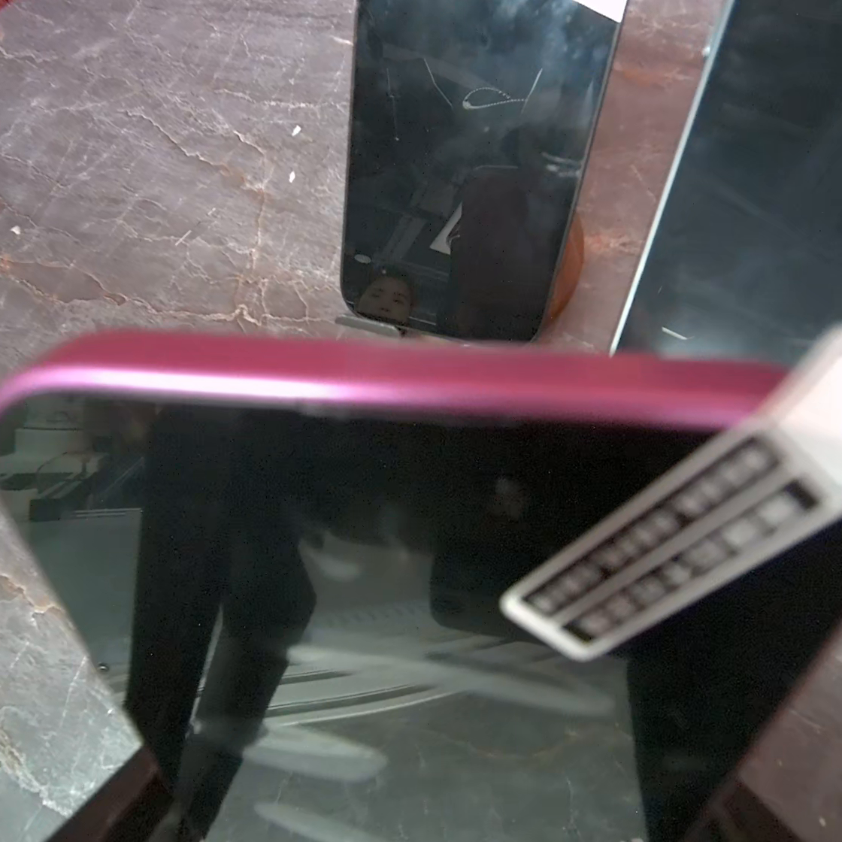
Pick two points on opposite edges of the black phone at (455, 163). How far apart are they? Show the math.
Physical size ≈ 6.9 cm
Opposite edges: (349, 157), (581, 172)
Size in pixels = √((581 - 349)² + (172 - 157)²) = 232 px
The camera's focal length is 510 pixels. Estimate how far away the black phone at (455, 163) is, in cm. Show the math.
Depth = focal length · physical size / size in pixels = 510 · 6.9 / 232 = 15.2 cm
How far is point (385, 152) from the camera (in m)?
0.153
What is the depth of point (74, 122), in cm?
27.3
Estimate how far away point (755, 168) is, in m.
0.092
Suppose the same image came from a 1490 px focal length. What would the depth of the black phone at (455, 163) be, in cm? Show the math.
Depth = focal length · physical size / size in pixels = 1490 · 6.9 / 232 = 44.3 cm
